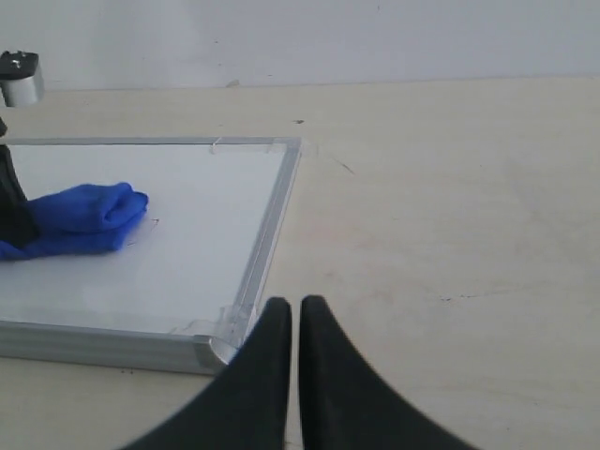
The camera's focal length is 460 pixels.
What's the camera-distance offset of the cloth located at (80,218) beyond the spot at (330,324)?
about 0.274 m
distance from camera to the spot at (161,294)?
about 0.342 m
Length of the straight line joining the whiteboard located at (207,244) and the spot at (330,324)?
about 0.296 m
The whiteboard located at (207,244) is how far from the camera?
about 0.382 m
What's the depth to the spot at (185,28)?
about 0.649 m
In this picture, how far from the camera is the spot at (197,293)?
about 0.337 m
